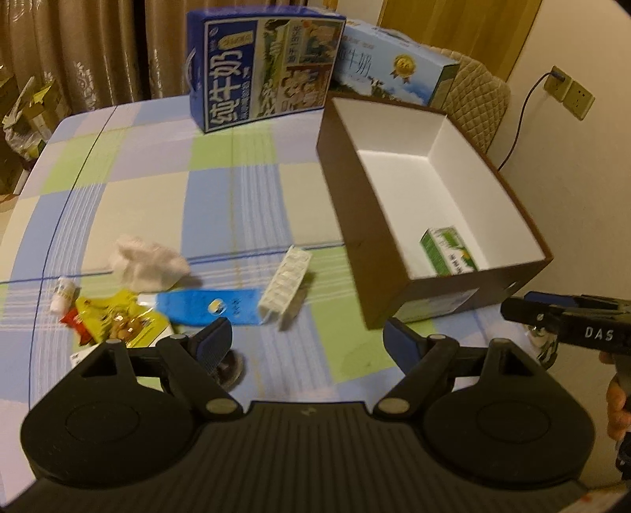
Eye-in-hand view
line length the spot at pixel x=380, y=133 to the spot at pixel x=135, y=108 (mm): 534
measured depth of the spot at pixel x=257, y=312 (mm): 321
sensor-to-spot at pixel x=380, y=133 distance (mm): 501
